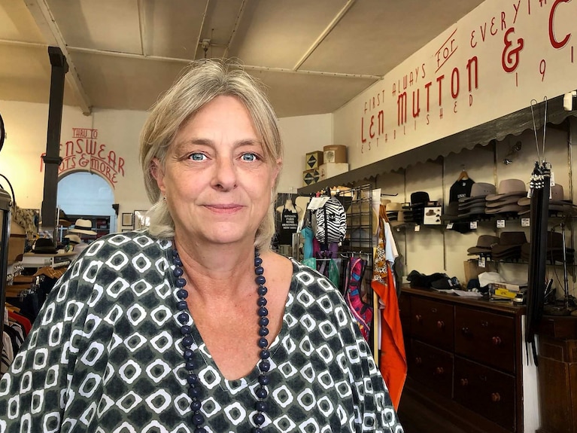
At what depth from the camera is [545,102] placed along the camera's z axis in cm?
294

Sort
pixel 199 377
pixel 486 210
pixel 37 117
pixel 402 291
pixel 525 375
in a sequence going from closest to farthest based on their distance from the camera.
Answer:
1. pixel 199 377
2. pixel 525 375
3. pixel 486 210
4. pixel 402 291
5. pixel 37 117

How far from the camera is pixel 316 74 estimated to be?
6.32 meters

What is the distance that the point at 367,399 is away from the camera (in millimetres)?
1130

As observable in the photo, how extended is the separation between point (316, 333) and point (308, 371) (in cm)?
10

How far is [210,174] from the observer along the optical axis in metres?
1.02

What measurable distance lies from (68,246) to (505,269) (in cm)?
526

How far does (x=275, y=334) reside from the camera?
3.64 ft

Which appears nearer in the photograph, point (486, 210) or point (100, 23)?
point (486, 210)

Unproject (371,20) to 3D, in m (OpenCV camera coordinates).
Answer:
(0.87, -2.06, 4.76)

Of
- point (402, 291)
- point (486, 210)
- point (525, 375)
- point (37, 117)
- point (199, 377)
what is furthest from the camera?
point (37, 117)

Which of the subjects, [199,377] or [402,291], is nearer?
[199,377]

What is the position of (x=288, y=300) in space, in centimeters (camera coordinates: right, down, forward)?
(0, 21, 116)

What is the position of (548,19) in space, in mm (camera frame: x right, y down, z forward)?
(2074, -1564, 3580)

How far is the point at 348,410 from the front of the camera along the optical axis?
108 cm

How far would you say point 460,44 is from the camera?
4.64m

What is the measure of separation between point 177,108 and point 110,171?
797 cm

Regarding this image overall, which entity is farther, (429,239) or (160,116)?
(429,239)

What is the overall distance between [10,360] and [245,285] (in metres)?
1.77

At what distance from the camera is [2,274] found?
1872 mm

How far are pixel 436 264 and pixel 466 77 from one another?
1997mm

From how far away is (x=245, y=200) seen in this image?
1.04 m

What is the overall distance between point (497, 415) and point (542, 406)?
319mm
